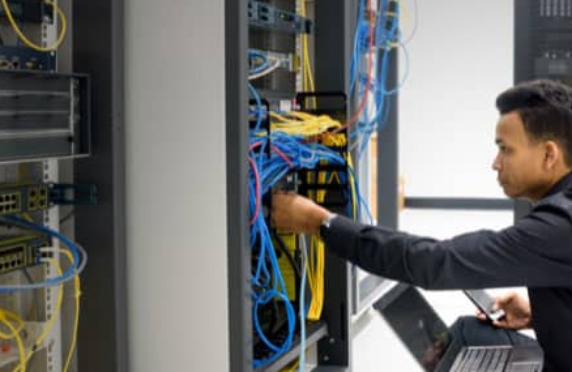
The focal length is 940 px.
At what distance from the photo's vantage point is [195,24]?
1.92 meters

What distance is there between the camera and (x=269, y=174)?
7.39 ft

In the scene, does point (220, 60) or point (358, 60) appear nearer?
point (220, 60)

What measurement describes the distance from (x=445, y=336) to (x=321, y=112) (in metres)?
0.73

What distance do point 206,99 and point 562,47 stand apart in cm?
384

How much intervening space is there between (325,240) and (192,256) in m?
0.34

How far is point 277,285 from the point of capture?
2.41 m

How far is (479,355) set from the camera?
249 cm

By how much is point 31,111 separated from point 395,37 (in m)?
3.35

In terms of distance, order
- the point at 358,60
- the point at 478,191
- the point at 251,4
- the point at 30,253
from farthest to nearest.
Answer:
1. the point at 478,191
2. the point at 358,60
3. the point at 251,4
4. the point at 30,253

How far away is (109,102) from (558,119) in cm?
102

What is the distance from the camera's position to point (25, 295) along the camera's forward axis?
1995mm

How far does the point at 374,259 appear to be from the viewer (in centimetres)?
208

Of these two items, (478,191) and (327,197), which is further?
(478,191)

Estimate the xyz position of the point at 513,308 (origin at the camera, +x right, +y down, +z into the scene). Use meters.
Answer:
(0.65, 0.35, 2.63)

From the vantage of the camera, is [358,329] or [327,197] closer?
[327,197]

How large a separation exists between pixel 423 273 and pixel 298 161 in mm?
498

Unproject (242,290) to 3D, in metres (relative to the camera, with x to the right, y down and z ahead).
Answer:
(-0.09, 0.21, 1.91)

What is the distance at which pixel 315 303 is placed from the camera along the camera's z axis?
2.72 m

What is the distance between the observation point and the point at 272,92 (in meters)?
2.62

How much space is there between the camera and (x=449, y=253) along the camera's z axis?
2.04 metres

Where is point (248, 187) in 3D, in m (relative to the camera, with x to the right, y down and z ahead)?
(-0.08, 0.00, 1.95)

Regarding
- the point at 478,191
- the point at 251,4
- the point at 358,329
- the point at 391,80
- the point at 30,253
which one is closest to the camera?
the point at 30,253
